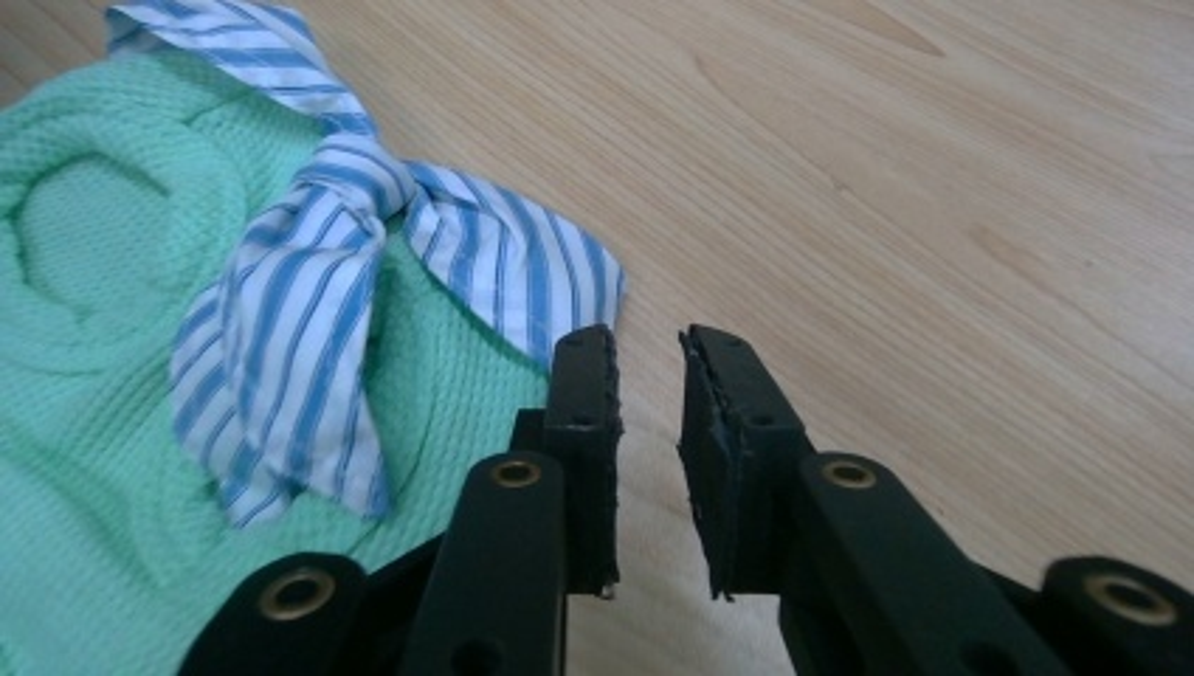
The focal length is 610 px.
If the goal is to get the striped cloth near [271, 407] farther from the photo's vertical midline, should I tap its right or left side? right
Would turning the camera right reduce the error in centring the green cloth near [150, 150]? no
